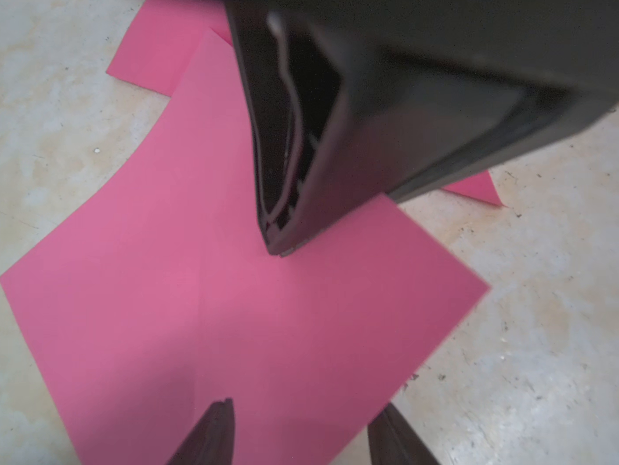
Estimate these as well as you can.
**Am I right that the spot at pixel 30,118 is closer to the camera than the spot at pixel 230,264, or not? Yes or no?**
no

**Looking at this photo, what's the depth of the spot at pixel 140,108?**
0.176 meters

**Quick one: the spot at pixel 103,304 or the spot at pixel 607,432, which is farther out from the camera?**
the spot at pixel 103,304

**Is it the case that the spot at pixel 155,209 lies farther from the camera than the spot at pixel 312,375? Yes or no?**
yes

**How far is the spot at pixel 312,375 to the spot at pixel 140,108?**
0.174 meters

